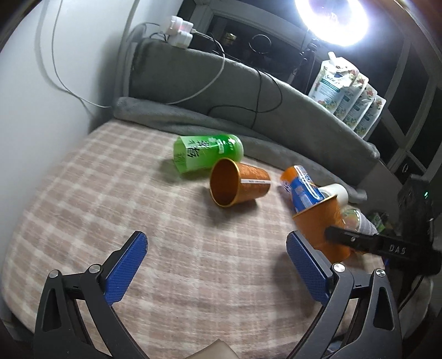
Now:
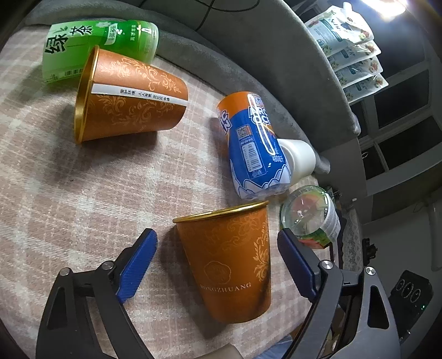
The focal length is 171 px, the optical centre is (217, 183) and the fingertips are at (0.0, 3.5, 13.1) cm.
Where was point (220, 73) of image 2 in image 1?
[274, 156]
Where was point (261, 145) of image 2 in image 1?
[310, 194]
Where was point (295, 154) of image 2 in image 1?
[331, 194]
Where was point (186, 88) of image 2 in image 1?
[267, 174]
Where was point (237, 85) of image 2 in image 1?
[286, 160]
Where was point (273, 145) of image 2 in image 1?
[316, 192]
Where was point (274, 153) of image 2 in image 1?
[318, 197]
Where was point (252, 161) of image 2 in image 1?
[307, 204]
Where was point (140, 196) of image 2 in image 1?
[257, 230]
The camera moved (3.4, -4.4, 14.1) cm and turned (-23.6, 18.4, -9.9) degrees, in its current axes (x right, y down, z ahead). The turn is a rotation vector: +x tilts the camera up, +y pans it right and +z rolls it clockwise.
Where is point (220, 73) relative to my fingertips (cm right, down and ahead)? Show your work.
In image 1: (274, 156)
Lens distortion: too large to triangulate
Estimated depth: about 22.4 cm
Right of the camera: about 0.4 cm
Down from the camera: about -17.0 cm
Offset = (right, down, depth) - fingertips = (0.4, -17.0, 22.4) - (0.0, 3.5, 13.1) = (0.4, -20.5, 9.3) cm
Between the fingers? no
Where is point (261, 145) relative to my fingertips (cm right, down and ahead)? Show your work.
In image 1: (310, 194)
Lens distortion: too large to triangulate
Estimated depth: about 16.4 cm
Right of the camera: about 4.4 cm
Down from the camera: about -3.8 cm
Offset = (right, down, depth) - fingertips = (4.4, -3.8, 16.4) - (0.0, 3.5, 13.1) = (4.4, -7.3, 3.3) cm
Between the fingers? no
